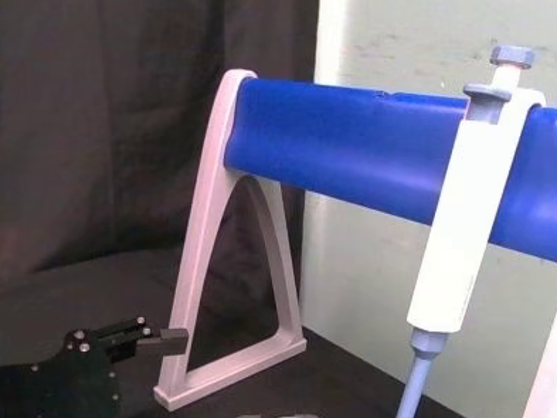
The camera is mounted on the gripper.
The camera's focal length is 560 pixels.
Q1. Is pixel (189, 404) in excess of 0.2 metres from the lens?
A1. Yes

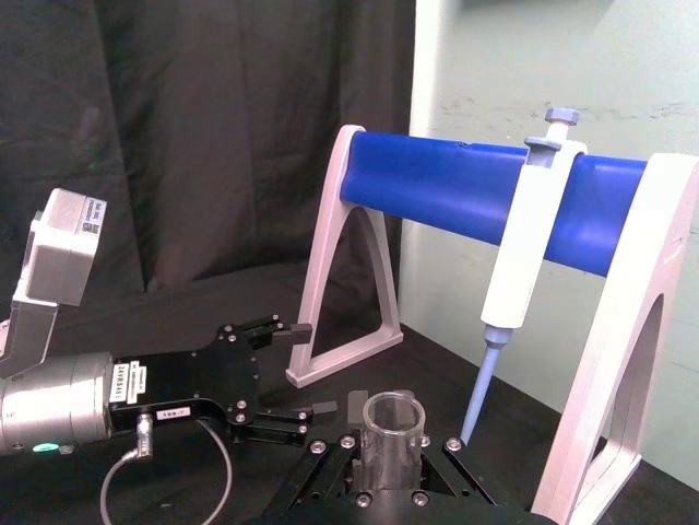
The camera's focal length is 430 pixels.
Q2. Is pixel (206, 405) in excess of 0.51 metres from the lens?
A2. No

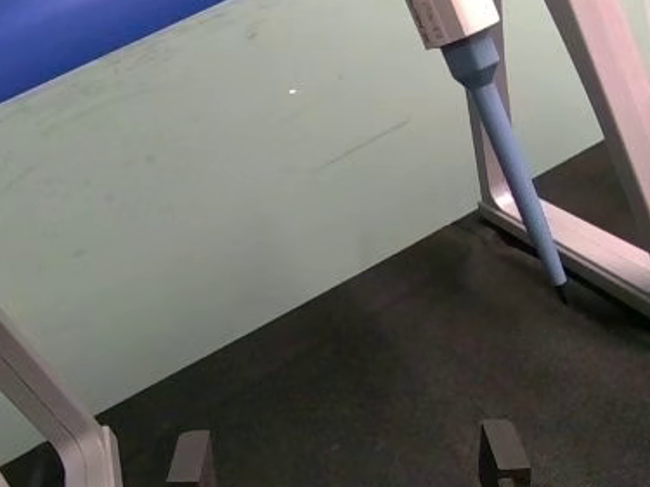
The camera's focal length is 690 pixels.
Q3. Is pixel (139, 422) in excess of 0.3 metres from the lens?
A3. Yes

